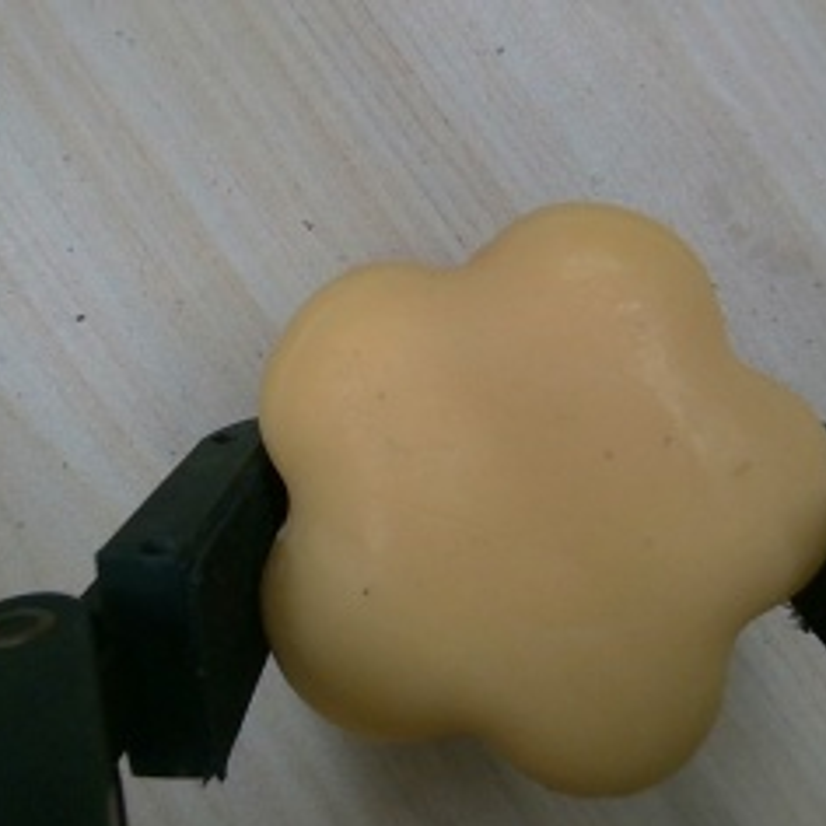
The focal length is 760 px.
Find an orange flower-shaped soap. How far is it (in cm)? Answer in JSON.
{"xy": [565, 481], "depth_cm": 7.2}
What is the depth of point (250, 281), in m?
0.12
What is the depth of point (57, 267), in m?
0.12
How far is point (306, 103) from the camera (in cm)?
12.2
